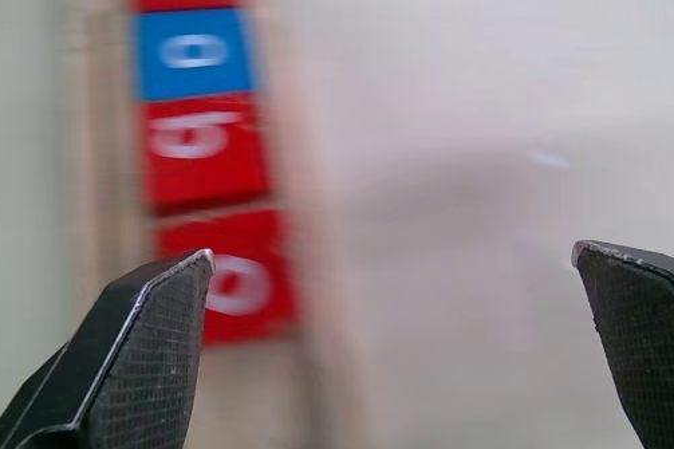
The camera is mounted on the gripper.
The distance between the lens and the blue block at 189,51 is 154 millimeters.
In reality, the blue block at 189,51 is 31 millimeters wide.
